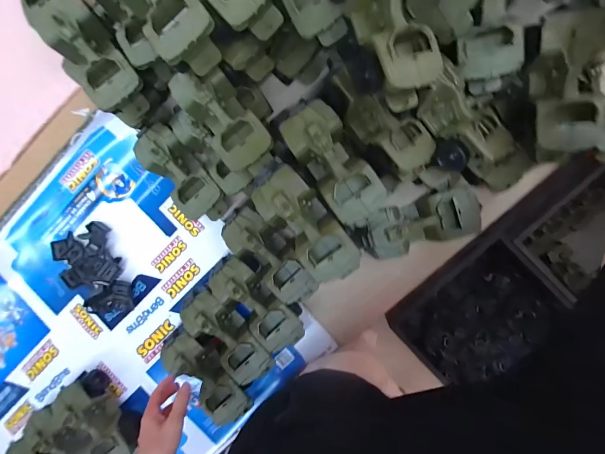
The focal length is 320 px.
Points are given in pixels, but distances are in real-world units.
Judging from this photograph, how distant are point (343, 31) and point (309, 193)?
232 millimetres

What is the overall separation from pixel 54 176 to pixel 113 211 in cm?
13.4

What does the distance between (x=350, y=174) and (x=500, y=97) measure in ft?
0.982

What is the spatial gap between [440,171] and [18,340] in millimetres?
871

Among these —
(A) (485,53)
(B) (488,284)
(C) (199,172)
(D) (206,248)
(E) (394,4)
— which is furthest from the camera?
(B) (488,284)

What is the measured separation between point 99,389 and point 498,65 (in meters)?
0.855

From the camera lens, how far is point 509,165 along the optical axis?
1.590ft

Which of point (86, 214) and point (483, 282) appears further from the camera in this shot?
point (483, 282)

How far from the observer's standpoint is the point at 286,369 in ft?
1.978

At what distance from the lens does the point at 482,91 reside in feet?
1.487

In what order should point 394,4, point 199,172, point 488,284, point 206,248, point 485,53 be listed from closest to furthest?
point 394,4
point 485,53
point 199,172
point 206,248
point 488,284

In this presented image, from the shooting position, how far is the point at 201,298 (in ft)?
1.790

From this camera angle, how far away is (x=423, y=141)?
438mm

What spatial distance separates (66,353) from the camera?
65.0cm

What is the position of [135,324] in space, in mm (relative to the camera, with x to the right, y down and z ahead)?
(-328, 193, 628)

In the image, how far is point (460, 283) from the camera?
107.8 centimetres

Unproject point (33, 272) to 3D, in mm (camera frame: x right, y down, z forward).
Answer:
(-548, 94, 651)

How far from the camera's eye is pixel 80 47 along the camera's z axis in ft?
1.538

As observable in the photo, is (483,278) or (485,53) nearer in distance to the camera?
(485,53)

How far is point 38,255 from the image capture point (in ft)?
2.086

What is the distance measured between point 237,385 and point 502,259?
882 millimetres

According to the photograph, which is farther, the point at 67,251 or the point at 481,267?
the point at 481,267

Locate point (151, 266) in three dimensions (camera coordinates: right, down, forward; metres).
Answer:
(-0.295, 0.078, 0.619)
